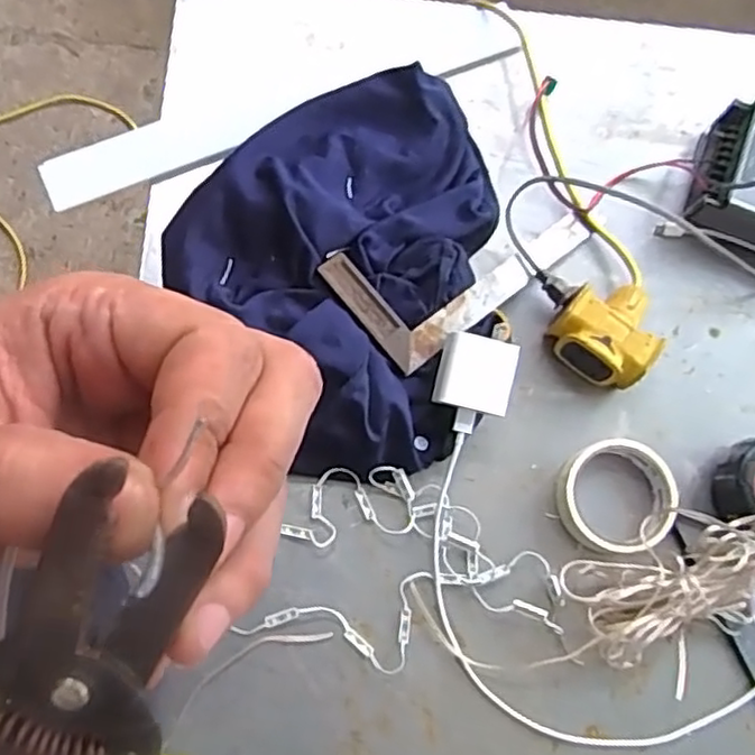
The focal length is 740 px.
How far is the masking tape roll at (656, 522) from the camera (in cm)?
59.4
